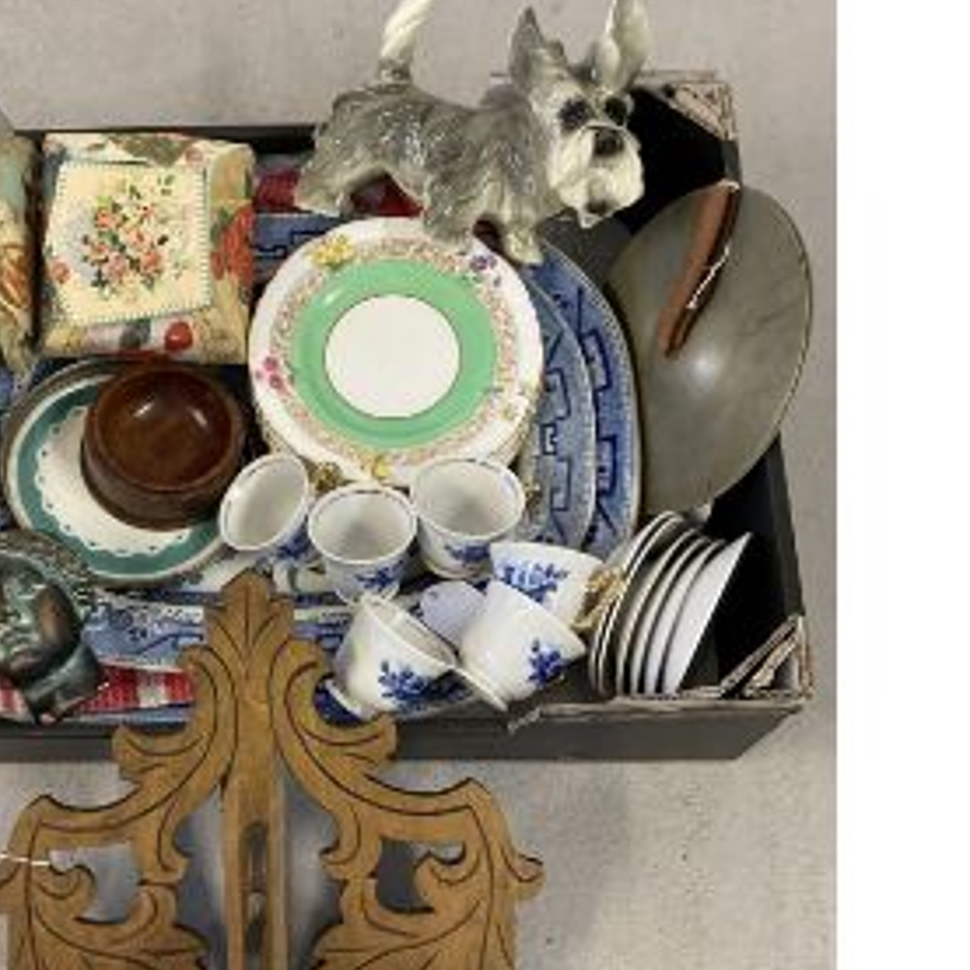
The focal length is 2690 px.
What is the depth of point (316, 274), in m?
1.503
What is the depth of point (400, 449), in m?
1.481
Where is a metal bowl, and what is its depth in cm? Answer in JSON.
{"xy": [719, 348], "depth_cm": 148.2}
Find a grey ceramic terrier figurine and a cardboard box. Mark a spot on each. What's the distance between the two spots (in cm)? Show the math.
Grey ceramic terrier figurine: at (495, 134), depth ~ 141.4 cm
Cardboard box: at (544, 726), depth ~ 146.4 cm
Difference across the image ~ 31.4 cm
Depth difference = 146.4 - 141.4 = 5.0 cm
Total distance = sqrt(difference across the image**2 + depth difference**2) = sqrt(31.4**2 + 5.0**2) = 31.8 cm
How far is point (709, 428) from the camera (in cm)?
147.7
